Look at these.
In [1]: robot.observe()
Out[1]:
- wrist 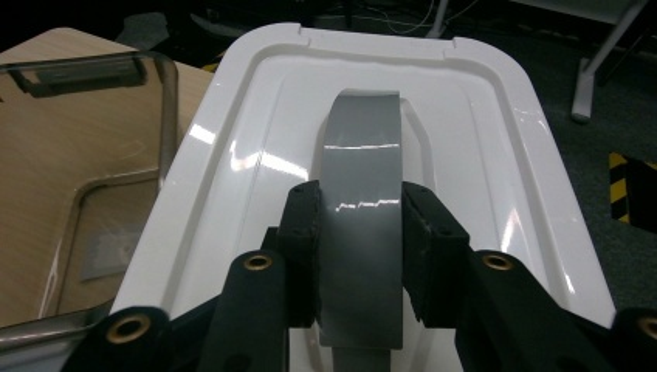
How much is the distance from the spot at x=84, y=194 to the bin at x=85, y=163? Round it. 3 centimetres
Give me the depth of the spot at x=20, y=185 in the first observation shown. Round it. 32 centimetres
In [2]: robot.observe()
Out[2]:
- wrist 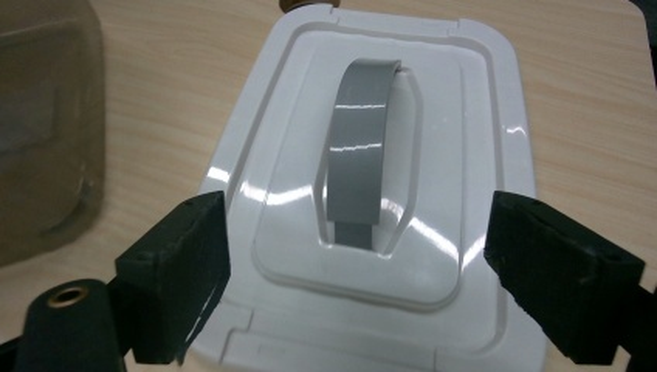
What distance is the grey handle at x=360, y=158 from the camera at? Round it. 15 centimetres
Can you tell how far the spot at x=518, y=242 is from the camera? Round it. 8 centimetres
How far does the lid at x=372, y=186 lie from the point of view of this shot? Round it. 14 centimetres
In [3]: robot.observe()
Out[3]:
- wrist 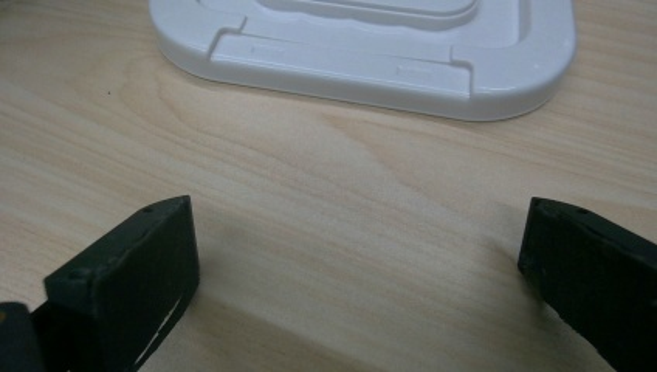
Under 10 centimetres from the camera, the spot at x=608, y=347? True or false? True
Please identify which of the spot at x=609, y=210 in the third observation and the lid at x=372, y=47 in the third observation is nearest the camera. The spot at x=609, y=210 in the third observation
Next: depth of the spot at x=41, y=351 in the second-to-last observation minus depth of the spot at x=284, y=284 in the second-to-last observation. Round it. -11 centimetres
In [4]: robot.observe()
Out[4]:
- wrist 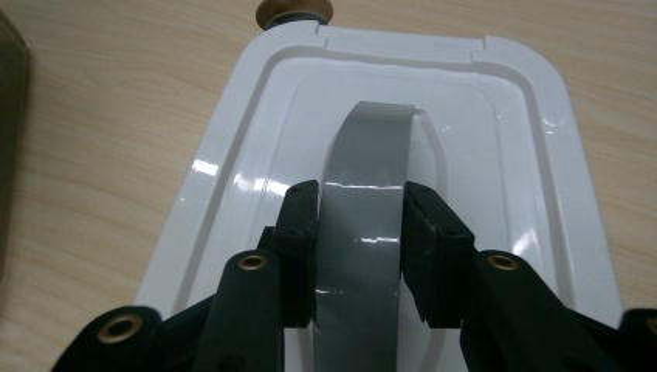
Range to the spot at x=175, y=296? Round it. 13 centimetres
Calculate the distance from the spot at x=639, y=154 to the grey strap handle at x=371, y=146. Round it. 15 centimetres
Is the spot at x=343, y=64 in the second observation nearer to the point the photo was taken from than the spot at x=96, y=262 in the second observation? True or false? False
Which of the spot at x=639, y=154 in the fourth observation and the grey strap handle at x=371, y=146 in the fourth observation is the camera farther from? The spot at x=639, y=154 in the fourth observation
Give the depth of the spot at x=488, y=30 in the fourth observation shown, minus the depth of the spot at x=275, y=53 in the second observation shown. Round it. -3 centimetres
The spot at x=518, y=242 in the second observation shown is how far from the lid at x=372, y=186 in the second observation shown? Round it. 7 centimetres
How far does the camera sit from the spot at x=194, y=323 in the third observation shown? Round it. 9 centimetres
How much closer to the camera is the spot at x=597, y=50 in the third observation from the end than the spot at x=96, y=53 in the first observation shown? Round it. 27 centimetres
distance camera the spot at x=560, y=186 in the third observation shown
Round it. 11 centimetres
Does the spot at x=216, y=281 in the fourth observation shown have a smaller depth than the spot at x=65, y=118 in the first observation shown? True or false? True
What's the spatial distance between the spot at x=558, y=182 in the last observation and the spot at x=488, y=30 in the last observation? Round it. 11 centimetres
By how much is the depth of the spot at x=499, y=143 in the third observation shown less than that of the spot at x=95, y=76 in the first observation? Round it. 18 centimetres
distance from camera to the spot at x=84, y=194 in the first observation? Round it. 35 centimetres
